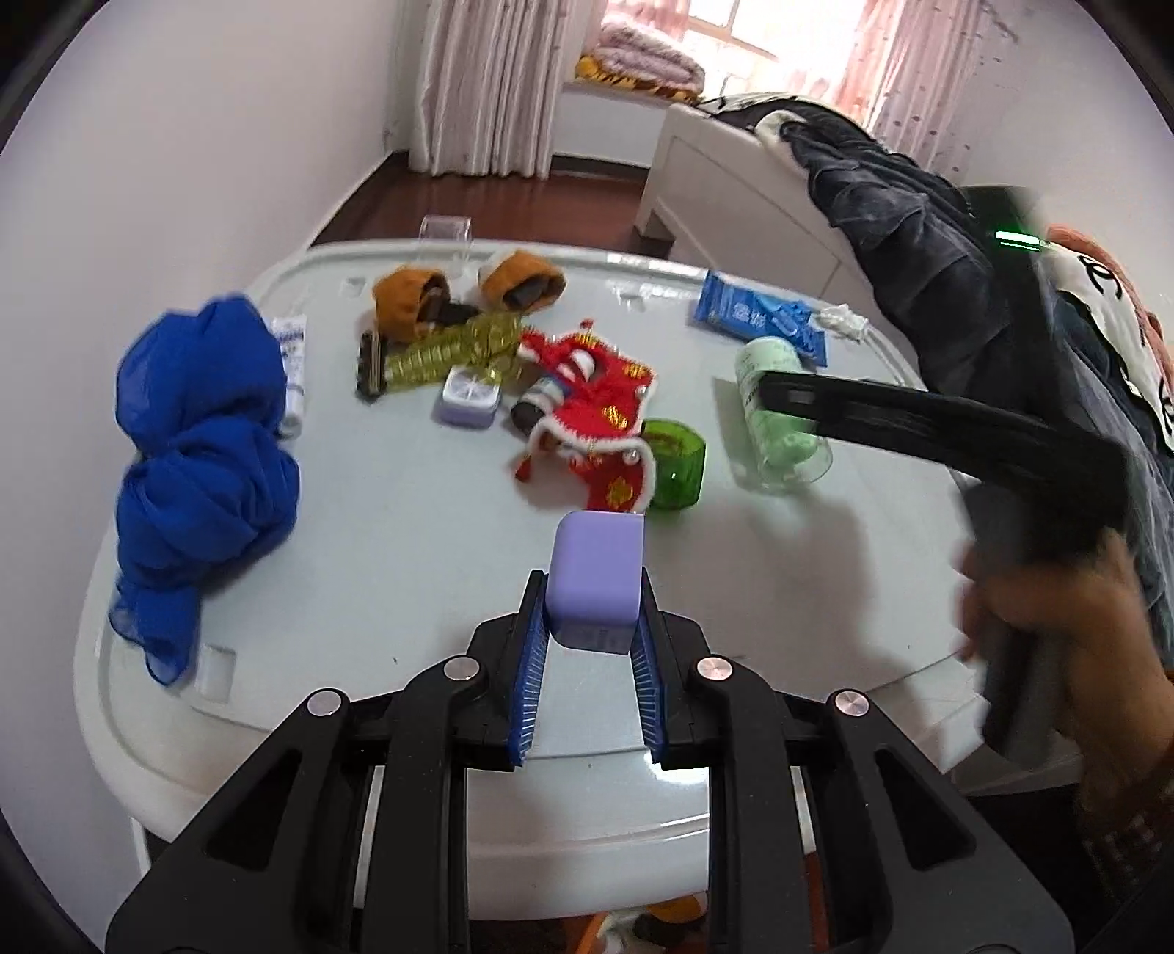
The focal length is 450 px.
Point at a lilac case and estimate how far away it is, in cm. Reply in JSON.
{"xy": [469, 396], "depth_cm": 23.3}
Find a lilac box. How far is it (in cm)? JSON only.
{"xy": [596, 579], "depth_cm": 10.5}
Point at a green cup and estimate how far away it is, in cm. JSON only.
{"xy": [676, 466], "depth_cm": 22.1}
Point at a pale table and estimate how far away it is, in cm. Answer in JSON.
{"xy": [412, 557], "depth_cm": 18.7}
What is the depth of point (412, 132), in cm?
128.9
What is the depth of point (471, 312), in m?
0.263
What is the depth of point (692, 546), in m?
0.220
